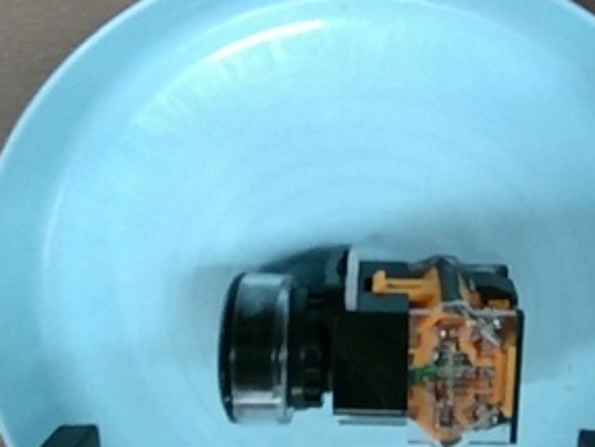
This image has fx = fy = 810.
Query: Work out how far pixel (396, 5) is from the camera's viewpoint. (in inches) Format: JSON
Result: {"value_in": 6.7}
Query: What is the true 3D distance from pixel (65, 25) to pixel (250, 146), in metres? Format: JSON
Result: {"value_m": 0.053}
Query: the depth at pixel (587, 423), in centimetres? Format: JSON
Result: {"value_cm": 20.1}
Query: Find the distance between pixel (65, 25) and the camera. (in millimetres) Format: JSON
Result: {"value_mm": 196}
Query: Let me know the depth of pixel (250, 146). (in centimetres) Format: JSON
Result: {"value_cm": 19.0}
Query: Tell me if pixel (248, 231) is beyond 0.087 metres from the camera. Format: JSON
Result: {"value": true}
